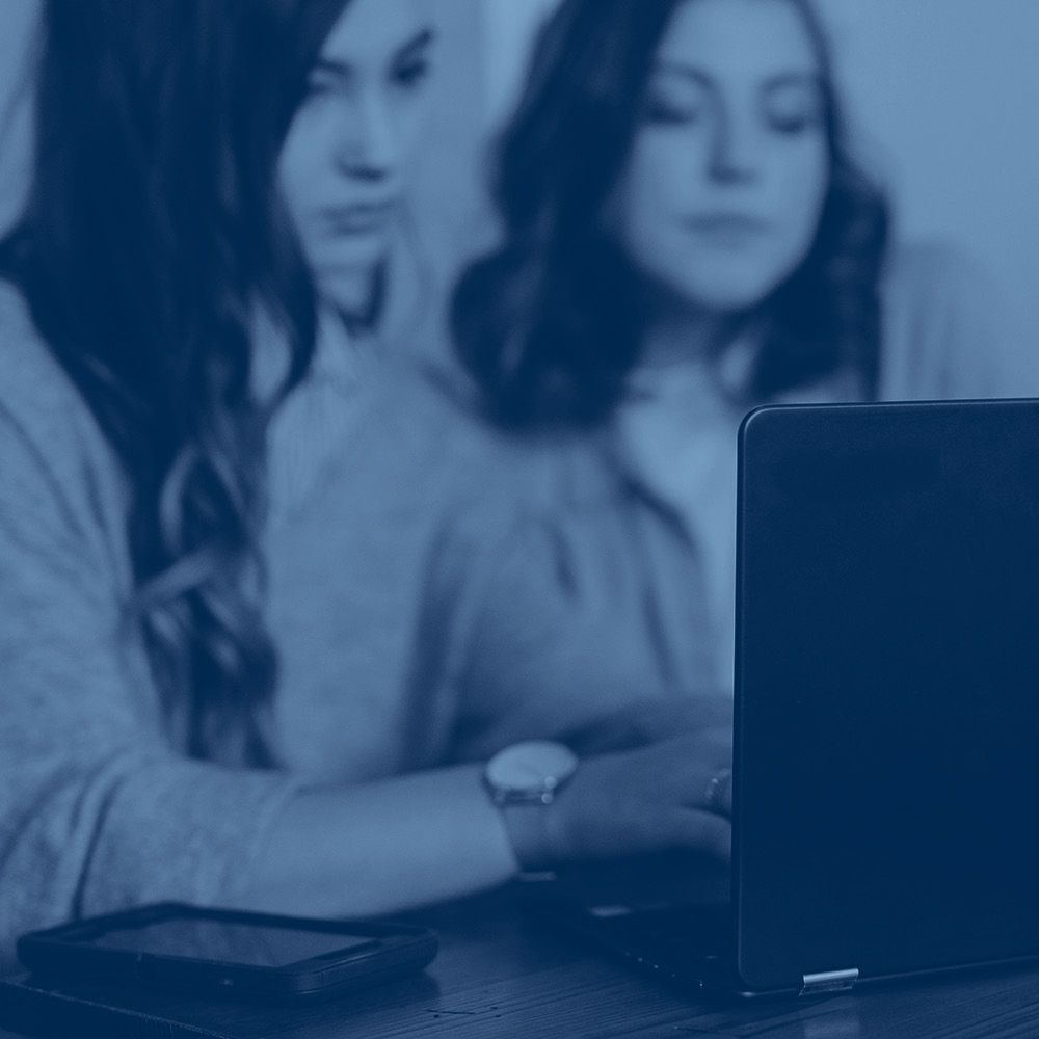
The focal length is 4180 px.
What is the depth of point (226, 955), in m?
1.48
